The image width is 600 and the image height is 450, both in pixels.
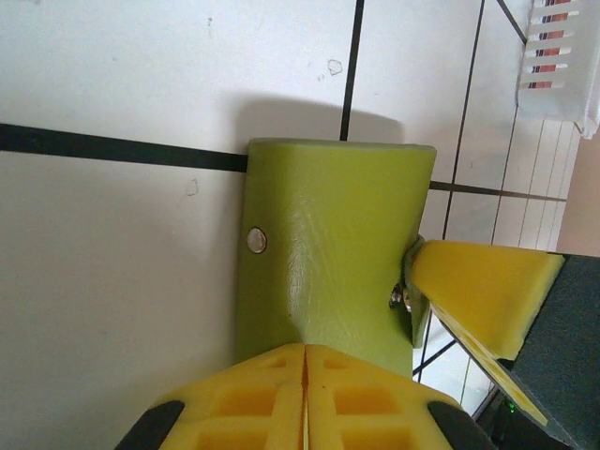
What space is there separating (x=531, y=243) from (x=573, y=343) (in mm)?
342

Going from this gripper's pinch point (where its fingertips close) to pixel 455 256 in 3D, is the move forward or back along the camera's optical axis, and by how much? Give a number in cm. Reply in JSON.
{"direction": "forward", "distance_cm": 2.4}

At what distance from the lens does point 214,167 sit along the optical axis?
8.1cm

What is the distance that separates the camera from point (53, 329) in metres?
0.063

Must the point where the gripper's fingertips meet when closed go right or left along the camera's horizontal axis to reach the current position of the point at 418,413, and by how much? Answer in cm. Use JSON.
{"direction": "right", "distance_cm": 1.8}

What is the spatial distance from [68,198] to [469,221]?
0.698 ft

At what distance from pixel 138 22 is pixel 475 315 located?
0.361 feet

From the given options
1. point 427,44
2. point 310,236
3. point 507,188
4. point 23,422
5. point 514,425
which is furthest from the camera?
point 514,425

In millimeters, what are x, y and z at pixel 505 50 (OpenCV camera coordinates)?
(121, -104, 215)

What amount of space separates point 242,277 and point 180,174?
0.029m

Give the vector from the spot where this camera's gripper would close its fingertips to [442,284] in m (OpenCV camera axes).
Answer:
(0.044, -0.016, 0.024)

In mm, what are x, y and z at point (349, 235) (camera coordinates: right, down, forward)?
(13, 2, 97)

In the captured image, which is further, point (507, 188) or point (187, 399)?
point (507, 188)

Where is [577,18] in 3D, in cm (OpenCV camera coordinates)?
(16.8, -12.6, 22.2)

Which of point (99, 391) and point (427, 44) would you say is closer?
point (99, 391)

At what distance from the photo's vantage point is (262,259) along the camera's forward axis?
85mm

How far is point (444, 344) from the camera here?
0.232m

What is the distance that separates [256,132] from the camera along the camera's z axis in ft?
0.290

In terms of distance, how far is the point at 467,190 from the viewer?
0.210 meters

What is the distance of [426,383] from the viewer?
21.9 cm

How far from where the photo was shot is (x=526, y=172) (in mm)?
315

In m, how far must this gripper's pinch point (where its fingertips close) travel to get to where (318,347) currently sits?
0.010

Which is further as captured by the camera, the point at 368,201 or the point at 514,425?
the point at 514,425

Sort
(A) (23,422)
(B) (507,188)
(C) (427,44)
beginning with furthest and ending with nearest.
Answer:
(B) (507,188) > (C) (427,44) > (A) (23,422)

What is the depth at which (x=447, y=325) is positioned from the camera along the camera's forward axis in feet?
0.434

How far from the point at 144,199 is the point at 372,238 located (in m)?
0.062

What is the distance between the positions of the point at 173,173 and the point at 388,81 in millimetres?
87
